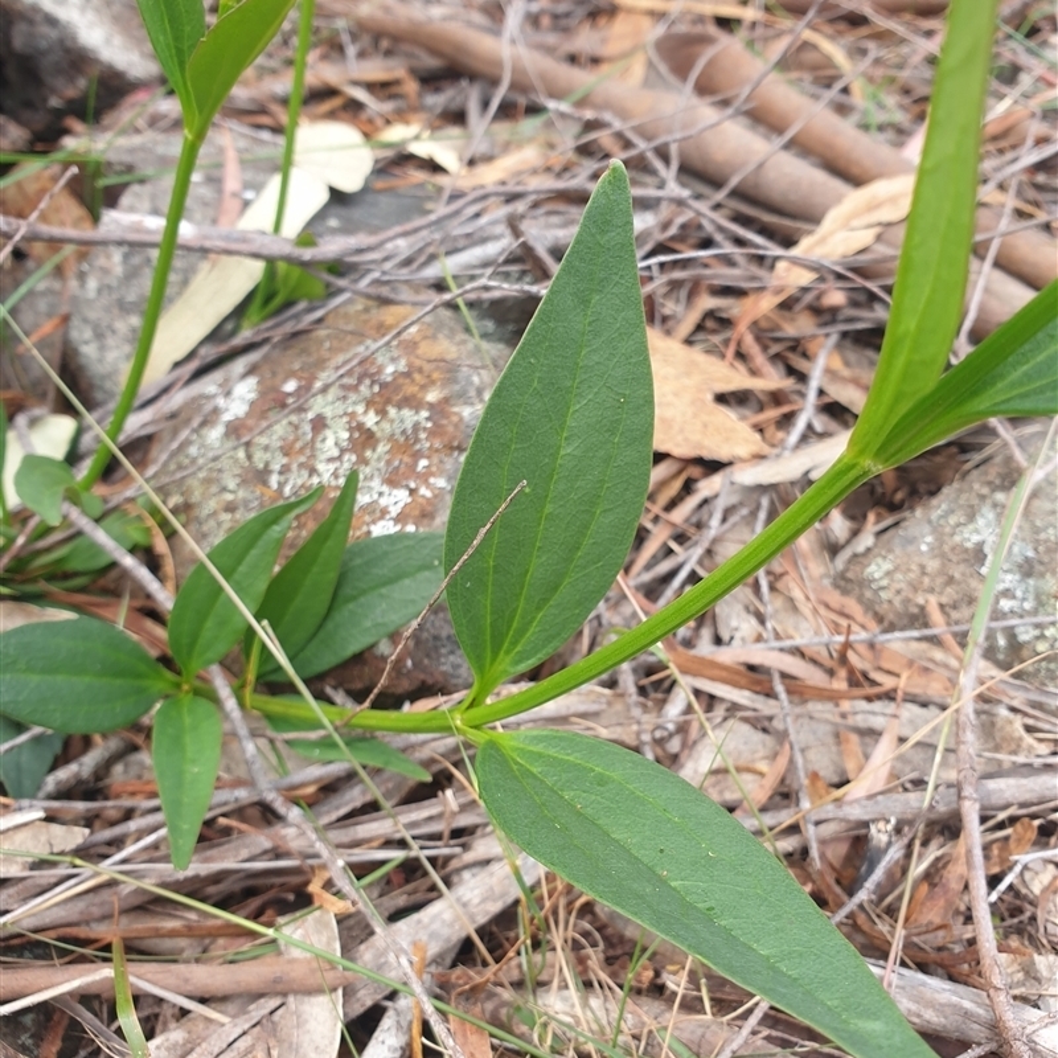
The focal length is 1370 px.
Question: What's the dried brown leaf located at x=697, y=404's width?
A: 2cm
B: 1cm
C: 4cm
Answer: A

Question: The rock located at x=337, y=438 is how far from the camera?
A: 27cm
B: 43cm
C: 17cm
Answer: A

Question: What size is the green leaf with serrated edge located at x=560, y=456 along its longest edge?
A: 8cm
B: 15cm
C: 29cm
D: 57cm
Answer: A

